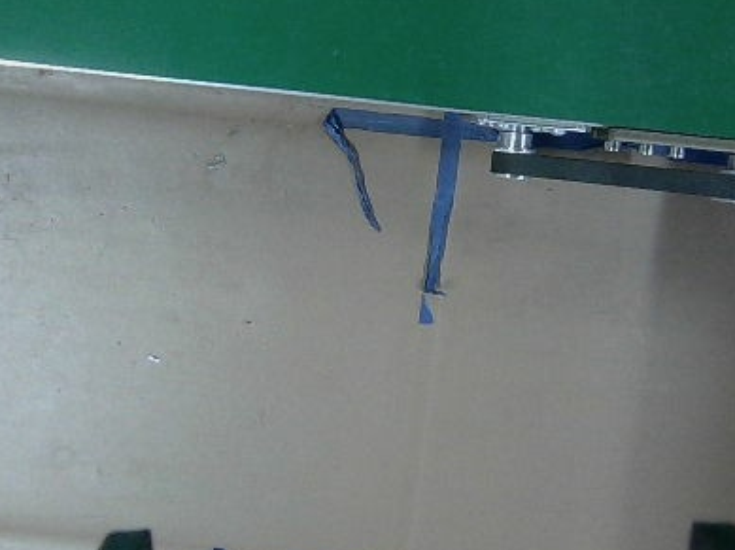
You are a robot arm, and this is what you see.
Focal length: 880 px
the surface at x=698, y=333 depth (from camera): 467 mm
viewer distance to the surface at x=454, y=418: 470 mm
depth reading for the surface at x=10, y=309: 452 mm
